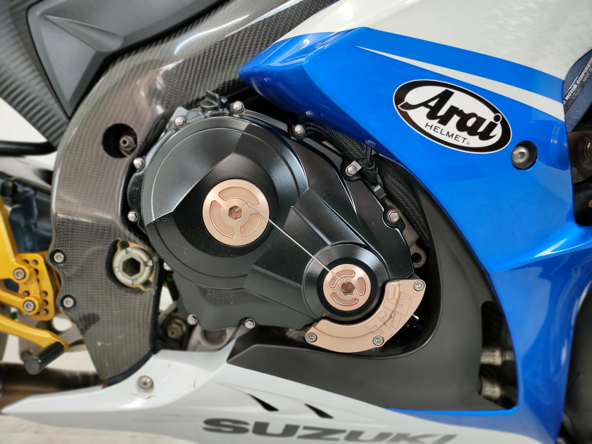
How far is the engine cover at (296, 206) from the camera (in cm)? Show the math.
Edges: (147, 234), (401, 234)
Real span ≈ 23.9 cm
Span in pixels = 401 - 147 = 254 px
Focal length ≈ 550 px
Distance from the camera = focal length * real span / span in pixels = 550 * 23.9 / 254 = 51.8 cm
